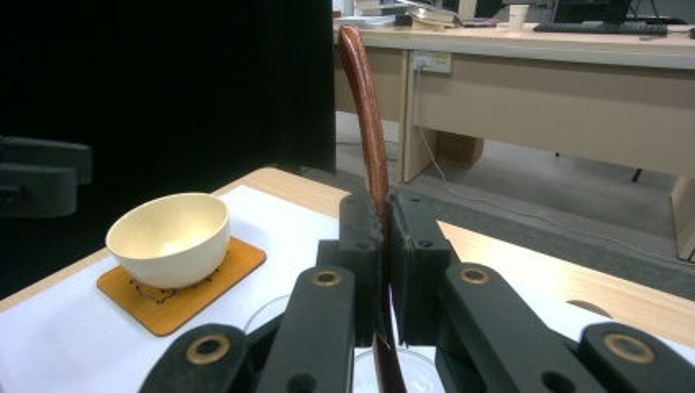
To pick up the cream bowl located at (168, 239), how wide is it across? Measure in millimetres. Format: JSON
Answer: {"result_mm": 118}
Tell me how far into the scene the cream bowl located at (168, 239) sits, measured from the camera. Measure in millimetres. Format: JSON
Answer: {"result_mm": 423}
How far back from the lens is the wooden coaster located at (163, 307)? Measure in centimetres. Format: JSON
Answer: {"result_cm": 35.9}
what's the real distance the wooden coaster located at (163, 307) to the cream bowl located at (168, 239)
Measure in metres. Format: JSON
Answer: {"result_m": 0.092}
